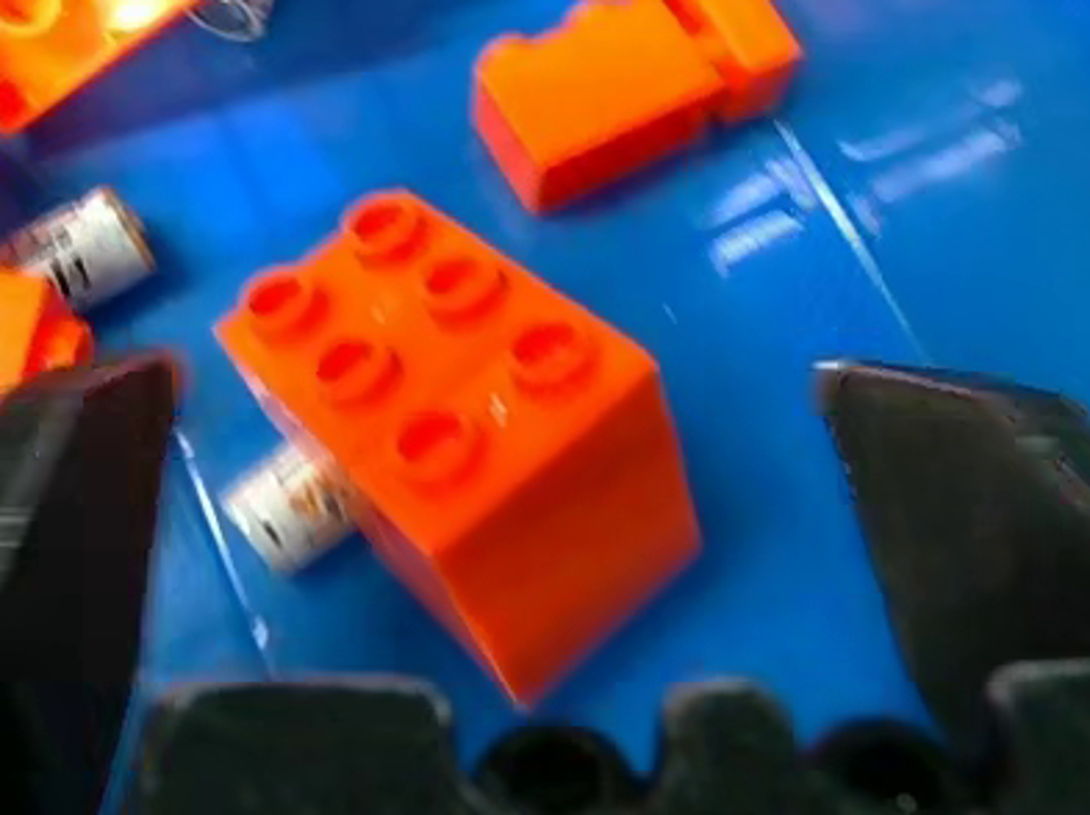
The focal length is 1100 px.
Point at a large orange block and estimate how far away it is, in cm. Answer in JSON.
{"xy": [464, 436], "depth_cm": 10.5}
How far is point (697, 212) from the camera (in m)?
0.16
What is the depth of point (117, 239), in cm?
14.4
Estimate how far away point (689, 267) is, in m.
0.15
